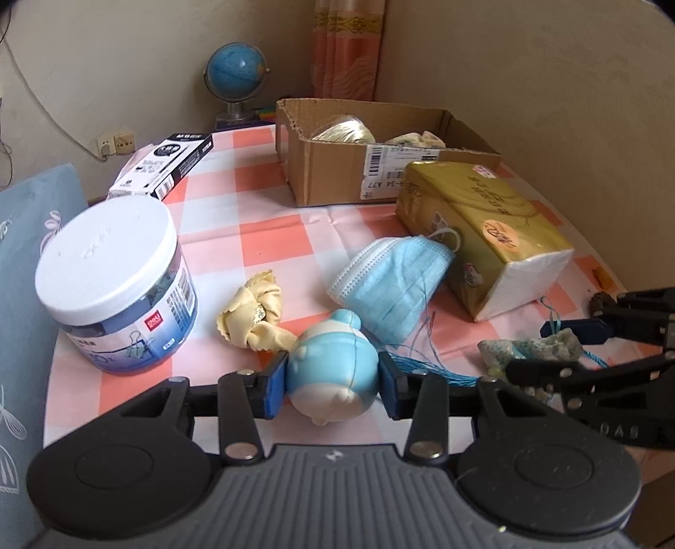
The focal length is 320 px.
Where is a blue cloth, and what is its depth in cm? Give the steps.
Pixel: (390, 294)
Edges: (373, 262), (426, 305)
Span in pixels = √((426 − 373)² + (305 − 262)²) = 68 px
Physical span ≈ 4.3 cm
Depth = focal length × physical span ÷ span in pixels = 320 × 4.3 ÷ 68 = 20.2 cm
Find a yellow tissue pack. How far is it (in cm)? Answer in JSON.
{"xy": [511, 254], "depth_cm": 17.6}
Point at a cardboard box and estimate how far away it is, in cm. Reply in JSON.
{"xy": [322, 172], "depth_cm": 25.9}
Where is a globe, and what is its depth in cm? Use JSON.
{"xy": [235, 73], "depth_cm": 78.9}
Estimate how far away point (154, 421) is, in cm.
6.4
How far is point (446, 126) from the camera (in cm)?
36.9
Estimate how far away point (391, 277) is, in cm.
19.6
